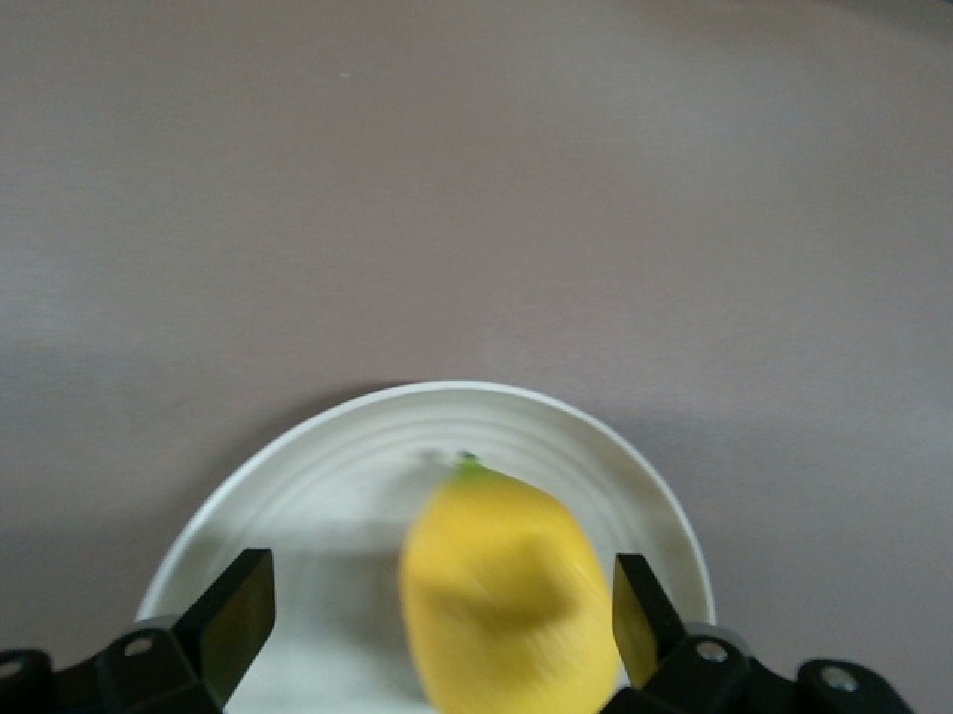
1. how far is the lemon at (504, 588) away from the gripper tips
Answer in centimeters. Round it. Digits only.
2
